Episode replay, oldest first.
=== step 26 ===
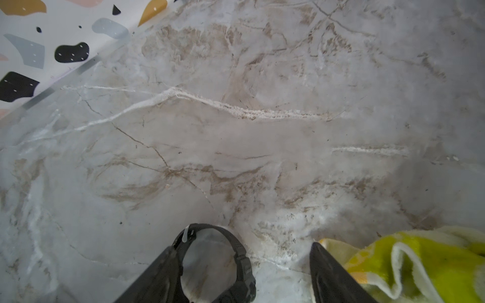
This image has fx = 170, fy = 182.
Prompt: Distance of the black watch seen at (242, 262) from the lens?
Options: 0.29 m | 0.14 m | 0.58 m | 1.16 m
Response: 0.14 m

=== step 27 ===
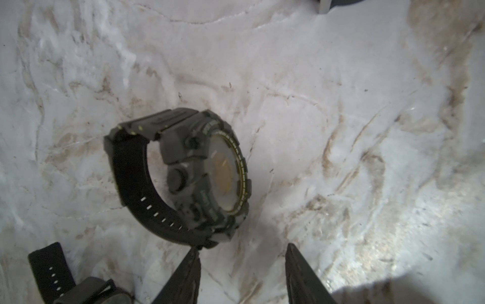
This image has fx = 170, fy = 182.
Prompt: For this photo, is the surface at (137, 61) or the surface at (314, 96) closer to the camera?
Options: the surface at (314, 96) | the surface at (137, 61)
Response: the surface at (314, 96)

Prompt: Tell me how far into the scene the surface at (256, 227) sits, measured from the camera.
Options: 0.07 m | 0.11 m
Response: 0.11 m

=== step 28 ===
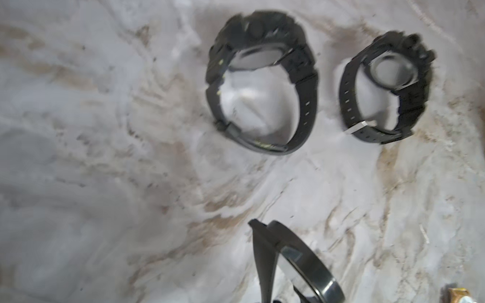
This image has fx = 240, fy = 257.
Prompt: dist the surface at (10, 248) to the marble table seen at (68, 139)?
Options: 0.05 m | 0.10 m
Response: 0.05 m

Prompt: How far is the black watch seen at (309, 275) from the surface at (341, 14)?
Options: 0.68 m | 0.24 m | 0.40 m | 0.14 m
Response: 0.24 m

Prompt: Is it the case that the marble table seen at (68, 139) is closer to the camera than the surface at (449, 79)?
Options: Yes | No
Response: Yes

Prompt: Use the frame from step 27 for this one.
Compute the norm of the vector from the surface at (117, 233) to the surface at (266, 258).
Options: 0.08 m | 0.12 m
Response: 0.12 m

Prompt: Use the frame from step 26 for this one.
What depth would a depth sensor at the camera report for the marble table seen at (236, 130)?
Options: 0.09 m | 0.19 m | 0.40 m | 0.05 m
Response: 0.19 m

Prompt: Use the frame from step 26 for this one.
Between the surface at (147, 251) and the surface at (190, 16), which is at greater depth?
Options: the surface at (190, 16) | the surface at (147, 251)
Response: the surface at (190, 16)

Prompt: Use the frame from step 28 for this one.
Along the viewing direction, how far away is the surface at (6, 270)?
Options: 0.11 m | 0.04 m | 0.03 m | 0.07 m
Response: 0.11 m

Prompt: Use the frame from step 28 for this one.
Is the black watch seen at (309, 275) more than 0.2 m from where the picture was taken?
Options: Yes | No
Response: No

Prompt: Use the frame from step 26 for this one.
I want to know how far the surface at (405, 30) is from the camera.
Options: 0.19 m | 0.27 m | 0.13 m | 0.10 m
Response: 0.19 m

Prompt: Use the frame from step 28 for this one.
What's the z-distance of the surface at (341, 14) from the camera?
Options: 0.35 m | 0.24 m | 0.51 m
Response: 0.24 m

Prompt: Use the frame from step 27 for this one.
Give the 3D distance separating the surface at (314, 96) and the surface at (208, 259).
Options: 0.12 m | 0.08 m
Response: 0.12 m

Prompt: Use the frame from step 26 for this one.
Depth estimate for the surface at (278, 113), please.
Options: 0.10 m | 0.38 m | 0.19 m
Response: 0.19 m

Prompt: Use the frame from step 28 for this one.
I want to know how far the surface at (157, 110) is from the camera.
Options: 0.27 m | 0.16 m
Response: 0.16 m

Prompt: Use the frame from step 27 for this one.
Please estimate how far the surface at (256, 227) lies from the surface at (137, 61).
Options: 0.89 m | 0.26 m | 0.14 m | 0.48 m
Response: 0.14 m

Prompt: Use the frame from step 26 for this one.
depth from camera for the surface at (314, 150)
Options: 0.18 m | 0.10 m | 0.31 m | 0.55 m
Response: 0.18 m

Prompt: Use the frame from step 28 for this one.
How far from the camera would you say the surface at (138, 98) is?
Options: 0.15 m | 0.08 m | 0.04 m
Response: 0.15 m

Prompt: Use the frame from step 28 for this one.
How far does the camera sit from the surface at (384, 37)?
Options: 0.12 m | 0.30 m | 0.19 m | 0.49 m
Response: 0.19 m

